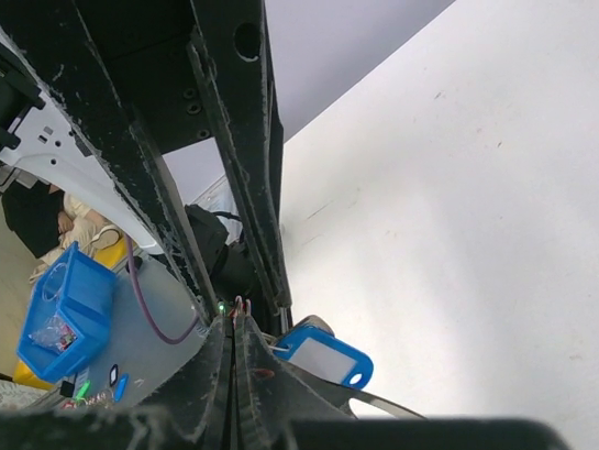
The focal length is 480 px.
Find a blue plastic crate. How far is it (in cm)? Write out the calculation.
Position in the image: (75, 286)
Endpoints: (28, 366), (106, 269)
Size in the image = sqrt((106 - 28)^2 + (366 - 269)^2) = 124 px
Real size ≈ 24.2 cm
Distance = focal length * real size / size in the image = 480 * 24.2 / 124 = 93.7 cm
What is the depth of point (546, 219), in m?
0.385
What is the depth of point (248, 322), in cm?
13.5
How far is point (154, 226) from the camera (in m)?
0.150
